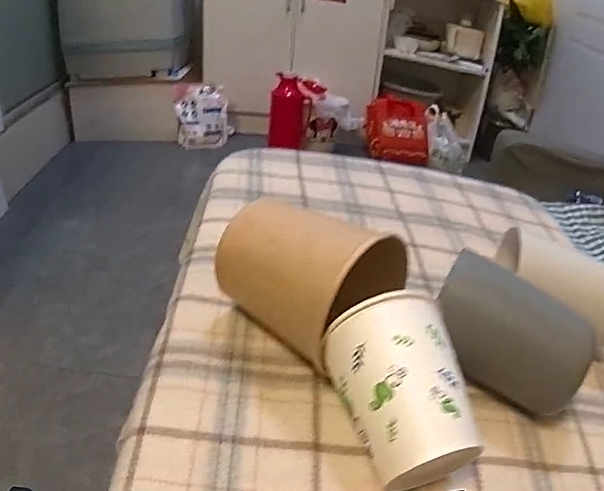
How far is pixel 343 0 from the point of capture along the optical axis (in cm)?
166.8

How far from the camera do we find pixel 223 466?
0.693 feet

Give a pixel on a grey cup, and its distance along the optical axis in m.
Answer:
(522, 341), 0.244 m

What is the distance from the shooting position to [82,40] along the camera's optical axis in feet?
5.37

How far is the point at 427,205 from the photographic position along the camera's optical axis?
18.71 inches

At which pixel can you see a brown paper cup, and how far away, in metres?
(301,272), 0.239 metres

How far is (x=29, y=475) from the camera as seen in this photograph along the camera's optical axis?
64.0 cm

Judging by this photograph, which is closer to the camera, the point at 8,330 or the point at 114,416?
the point at 114,416

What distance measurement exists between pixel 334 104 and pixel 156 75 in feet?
2.30

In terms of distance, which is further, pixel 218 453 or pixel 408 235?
pixel 408 235

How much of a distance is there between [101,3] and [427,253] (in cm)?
173.7

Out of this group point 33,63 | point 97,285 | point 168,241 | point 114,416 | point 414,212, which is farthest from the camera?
point 33,63

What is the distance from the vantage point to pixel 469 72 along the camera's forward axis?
1.88m

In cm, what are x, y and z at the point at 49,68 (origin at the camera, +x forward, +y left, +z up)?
(162.5, 96.6, 78.1)

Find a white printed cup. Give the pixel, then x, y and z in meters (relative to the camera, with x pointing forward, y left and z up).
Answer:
[400, 395], at (0.198, -0.045, -0.064)

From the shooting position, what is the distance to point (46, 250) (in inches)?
46.85

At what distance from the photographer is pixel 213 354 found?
27.1 centimetres

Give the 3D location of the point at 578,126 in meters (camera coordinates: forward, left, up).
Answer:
(1.656, -1.128, 0.551)

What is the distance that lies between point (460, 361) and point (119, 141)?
189.0cm

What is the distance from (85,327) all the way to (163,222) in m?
0.47

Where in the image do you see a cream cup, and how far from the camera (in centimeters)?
(568, 280), 29.5 centimeters
